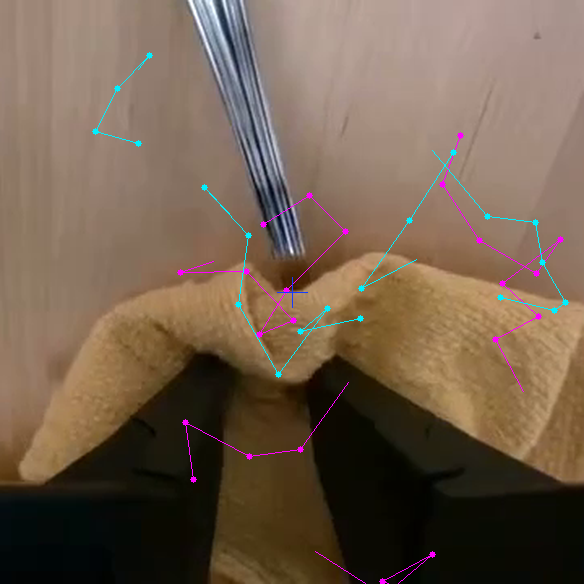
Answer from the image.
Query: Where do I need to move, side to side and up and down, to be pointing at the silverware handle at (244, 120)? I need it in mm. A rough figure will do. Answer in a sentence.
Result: Before approaching the silverware handle at (244, 120), the arm must first move 6 mm to the left and 52 mm up.
